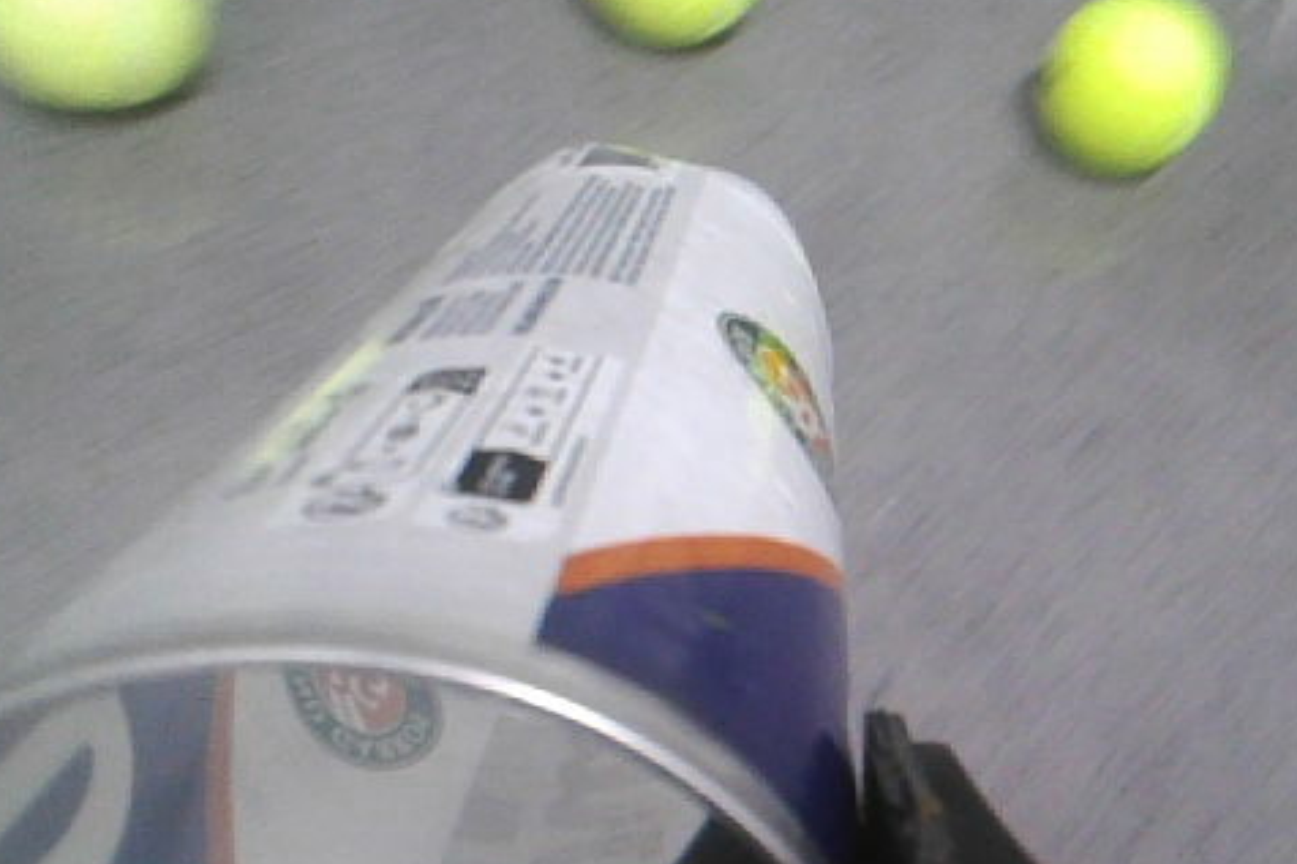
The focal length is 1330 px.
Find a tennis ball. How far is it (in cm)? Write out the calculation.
Location: (1134, 74)
Edge pixels: (1072, 17), (1191, 137)
Apparent span = √((1191 − 1072)² + (137 − 17)²) = 169 px
Physical span ≈ 6.4 cm
Distance from the camera = focal length × physical span ÷ apparent span = 1330 × 6.4 ÷ 169 = 50.4 cm
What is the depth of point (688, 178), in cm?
19.8
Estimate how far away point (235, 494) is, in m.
0.109
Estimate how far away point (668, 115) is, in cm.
49.8
